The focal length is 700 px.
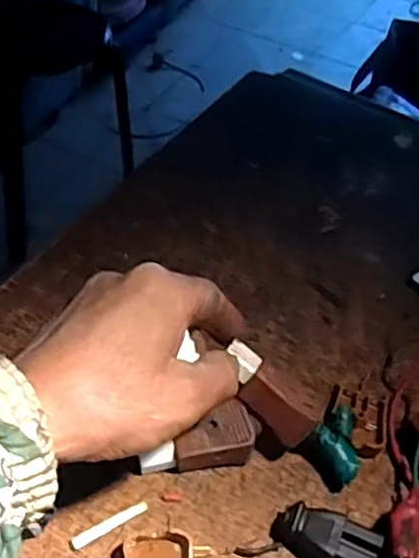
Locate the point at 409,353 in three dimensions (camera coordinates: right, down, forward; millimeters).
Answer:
(119, 45, 427)

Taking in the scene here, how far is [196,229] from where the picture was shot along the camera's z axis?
472mm

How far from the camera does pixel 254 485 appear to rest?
1.154 feet

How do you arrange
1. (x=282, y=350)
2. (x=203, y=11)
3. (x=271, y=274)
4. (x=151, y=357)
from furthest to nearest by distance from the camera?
(x=203, y=11) > (x=271, y=274) > (x=282, y=350) > (x=151, y=357)

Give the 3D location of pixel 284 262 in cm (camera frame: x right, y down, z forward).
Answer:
(4.8, -1.0, 46.4)

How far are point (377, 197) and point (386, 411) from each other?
0.189m

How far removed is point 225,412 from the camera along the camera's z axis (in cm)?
35.2

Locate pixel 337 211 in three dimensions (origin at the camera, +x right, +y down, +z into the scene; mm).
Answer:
(88, -45, 502)

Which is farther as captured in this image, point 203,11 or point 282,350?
point 203,11

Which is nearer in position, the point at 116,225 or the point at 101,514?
the point at 101,514

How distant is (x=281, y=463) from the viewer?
36.2 centimetres

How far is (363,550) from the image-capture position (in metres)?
0.321

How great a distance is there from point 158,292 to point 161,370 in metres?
0.034

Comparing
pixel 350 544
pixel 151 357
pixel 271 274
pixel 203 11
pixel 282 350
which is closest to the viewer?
pixel 151 357

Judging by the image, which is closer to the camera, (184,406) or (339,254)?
(184,406)

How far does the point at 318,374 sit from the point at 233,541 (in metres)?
0.115

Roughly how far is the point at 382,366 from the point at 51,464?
0.228 metres

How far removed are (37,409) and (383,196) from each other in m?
0.349

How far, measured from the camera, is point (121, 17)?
2.186 metres

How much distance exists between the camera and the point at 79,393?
26.8cm

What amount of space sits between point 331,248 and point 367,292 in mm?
41

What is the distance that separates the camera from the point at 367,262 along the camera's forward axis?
1.549 ft

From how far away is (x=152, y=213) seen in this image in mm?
477
